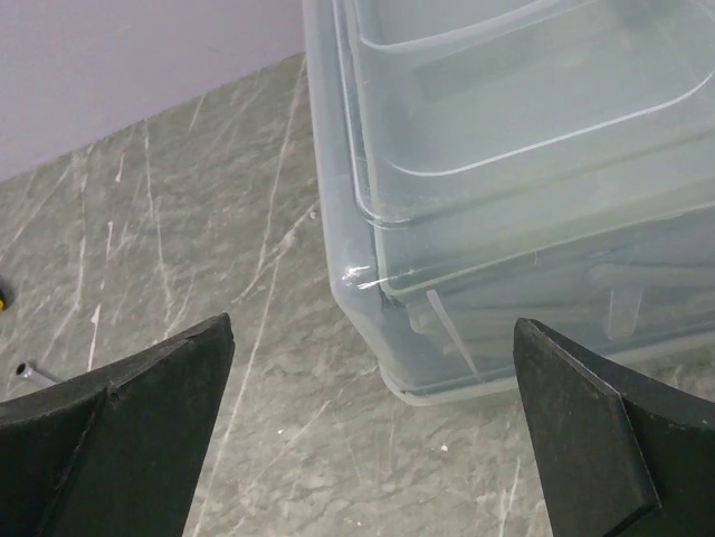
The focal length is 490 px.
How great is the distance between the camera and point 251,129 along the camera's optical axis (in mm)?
576

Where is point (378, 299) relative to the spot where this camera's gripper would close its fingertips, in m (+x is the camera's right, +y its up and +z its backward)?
(0.003, 0.007, -0.031)

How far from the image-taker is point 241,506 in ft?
1.246

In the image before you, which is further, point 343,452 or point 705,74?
point 343,452

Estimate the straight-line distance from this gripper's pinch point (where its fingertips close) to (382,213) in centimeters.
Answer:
5.2

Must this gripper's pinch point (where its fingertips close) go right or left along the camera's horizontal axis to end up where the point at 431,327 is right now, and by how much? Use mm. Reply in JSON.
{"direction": "right", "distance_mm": 25}

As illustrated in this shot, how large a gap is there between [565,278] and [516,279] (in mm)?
20

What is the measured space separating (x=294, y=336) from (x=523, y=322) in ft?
1.026

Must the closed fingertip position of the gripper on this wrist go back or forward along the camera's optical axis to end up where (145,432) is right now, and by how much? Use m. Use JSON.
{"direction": "back", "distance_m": 0.048}

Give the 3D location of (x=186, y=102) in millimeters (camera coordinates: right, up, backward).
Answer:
(-225, 219, -652)

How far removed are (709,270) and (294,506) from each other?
315 millimetres

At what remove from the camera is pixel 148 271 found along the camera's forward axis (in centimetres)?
53.6

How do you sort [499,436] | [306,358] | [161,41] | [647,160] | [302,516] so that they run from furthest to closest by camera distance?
[161,41] > [306,358] > [302,516] > [499,436] > [647,160]

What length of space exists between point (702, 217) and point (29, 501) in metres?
0.191

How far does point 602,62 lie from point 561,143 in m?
0.040

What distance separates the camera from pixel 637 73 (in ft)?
0.553

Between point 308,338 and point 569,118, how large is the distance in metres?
0.300

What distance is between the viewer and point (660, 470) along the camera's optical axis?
0.213ft

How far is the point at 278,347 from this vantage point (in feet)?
1.412

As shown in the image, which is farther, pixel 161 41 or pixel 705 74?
pixel 161 41

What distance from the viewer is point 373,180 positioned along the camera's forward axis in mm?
191

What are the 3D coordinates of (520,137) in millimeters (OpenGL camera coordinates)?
(61, 49, -177)

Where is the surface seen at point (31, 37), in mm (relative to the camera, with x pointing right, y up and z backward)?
(-370, 263, -573)

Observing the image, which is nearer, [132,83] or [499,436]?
[499,436]

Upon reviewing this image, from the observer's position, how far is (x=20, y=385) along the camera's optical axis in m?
0.533

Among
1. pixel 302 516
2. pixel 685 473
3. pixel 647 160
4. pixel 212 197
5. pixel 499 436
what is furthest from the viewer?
pixel 212 197

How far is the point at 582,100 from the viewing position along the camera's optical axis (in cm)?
17.3
